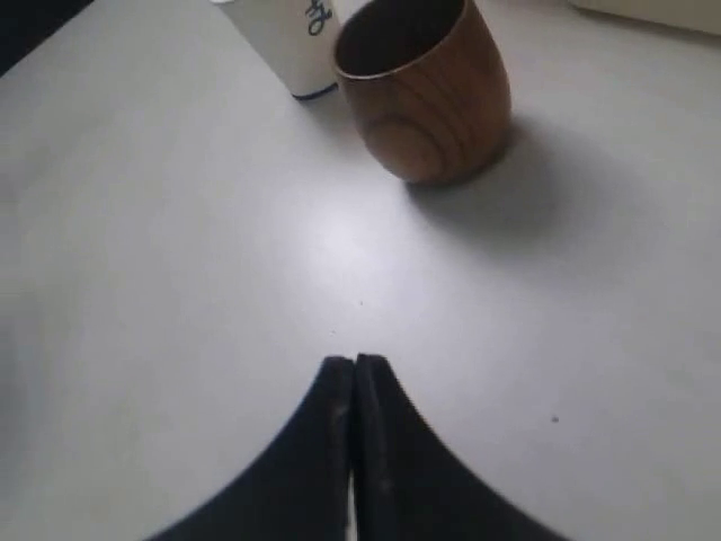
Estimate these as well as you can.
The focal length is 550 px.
Measure how far the wooden cup is from the gripper's fingertips. Estimated at 147 mm.
